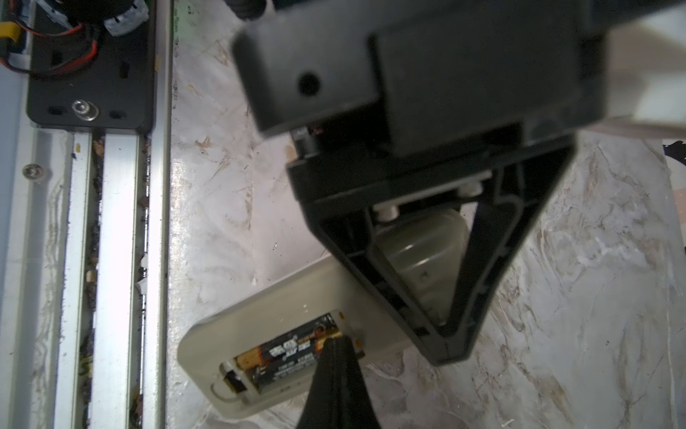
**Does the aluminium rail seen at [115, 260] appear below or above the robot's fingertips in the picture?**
Above

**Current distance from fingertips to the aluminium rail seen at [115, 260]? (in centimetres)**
Roughly 18.2 centimetres

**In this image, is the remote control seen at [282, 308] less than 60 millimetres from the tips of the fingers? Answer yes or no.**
Yes

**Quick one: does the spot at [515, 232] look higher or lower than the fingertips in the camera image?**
Higher

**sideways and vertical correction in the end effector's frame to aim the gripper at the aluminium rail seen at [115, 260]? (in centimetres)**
Left by 16.1 centimetres and down by 2.2 centimetres

